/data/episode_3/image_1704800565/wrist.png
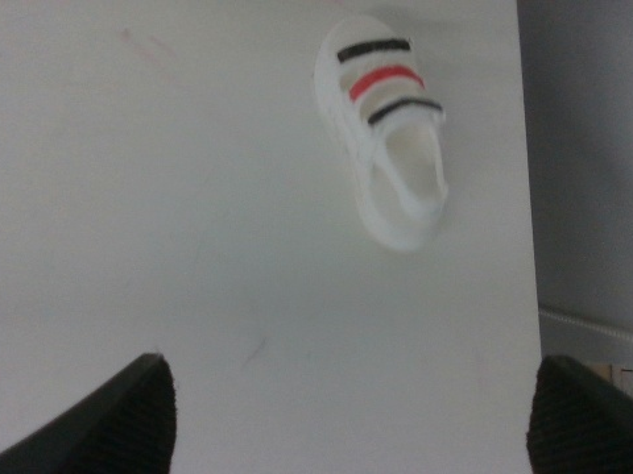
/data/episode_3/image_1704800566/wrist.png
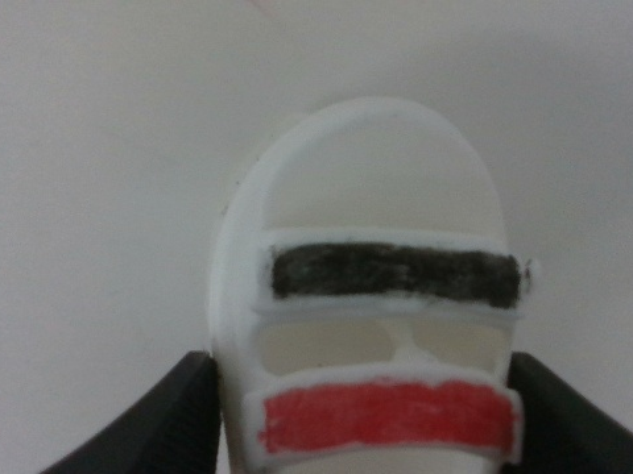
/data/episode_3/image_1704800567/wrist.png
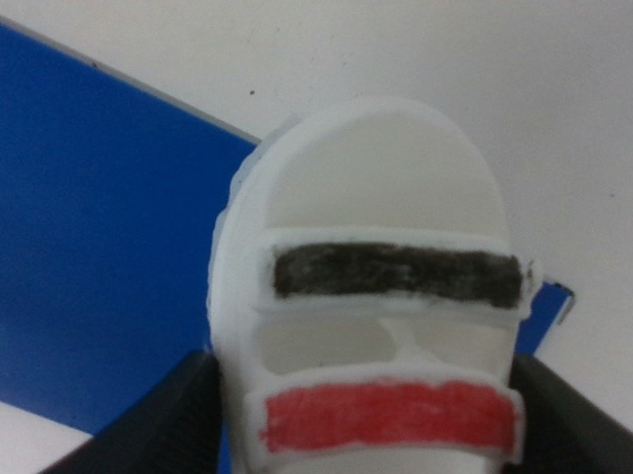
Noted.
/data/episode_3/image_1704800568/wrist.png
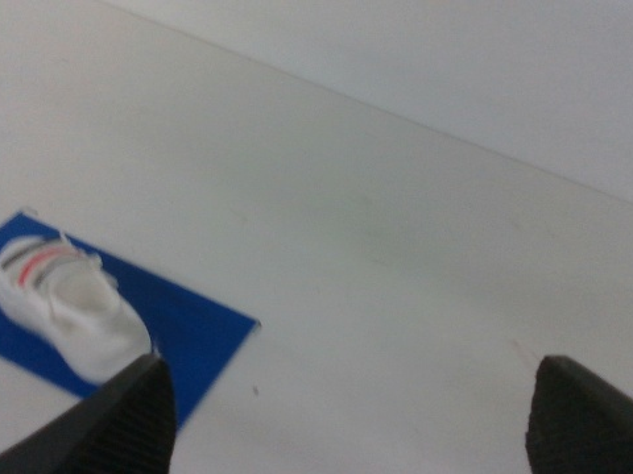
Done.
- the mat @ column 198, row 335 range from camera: 40.0 cm
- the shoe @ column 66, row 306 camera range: 34.0 cm
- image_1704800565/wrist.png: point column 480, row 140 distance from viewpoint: 35.0 cm
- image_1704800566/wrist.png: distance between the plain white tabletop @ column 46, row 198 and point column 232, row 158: 4.0 cm
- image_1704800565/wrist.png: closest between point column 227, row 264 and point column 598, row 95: point column 227, row 264
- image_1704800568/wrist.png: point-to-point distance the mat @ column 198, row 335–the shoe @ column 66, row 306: 9.1 cm
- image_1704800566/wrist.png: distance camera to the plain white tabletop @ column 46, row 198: 12.7 cm
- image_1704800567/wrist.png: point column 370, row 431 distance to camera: 8.6 cm
